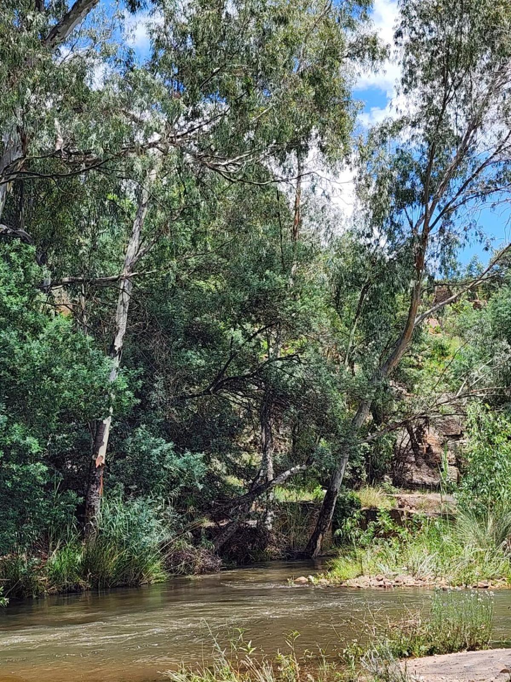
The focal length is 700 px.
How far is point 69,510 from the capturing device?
40.1ft

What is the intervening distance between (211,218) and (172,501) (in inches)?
249

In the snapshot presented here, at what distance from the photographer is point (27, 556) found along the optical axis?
12.1 meters

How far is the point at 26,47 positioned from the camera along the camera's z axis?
408 inches

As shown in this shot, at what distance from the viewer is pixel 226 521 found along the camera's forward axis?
1702 cm

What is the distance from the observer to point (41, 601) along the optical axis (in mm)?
11234

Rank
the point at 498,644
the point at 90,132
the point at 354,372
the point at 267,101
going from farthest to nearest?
the point at 354,372, the point at 267,101, the point at 90,132, the point at 498,644

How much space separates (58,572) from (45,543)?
74cm

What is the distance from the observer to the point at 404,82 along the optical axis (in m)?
18.6

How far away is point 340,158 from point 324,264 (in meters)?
3.75

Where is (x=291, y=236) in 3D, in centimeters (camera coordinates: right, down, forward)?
(98, -288, 1939)

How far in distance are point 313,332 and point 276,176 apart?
3874mm

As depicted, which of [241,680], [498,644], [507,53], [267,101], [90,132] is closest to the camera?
[241,680]

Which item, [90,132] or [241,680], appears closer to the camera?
[241,680]

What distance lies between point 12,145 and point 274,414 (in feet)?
29.5

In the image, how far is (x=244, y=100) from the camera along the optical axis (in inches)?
515

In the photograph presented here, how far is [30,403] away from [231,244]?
737 centimetres

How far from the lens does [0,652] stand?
6.93m

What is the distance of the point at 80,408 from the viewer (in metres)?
11.8

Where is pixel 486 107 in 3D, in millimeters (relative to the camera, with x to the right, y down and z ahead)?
(5702, -5744, 17312)

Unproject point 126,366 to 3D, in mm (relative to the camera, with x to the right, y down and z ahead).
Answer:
(-2947, 589, 16078)

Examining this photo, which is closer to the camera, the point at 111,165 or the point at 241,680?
the point at 241,680

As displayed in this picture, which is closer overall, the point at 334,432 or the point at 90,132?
the point at 90,132
